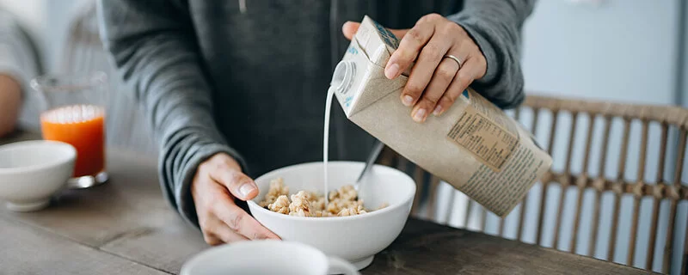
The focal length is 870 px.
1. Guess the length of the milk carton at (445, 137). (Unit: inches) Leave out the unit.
7.4
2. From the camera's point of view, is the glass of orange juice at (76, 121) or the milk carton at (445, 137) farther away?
glass of orange juice
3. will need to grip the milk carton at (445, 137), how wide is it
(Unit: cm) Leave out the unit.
7.6
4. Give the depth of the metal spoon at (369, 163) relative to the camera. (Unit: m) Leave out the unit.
0.794
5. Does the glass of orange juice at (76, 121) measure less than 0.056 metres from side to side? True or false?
False
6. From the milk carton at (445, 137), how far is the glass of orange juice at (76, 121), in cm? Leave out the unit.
47.2
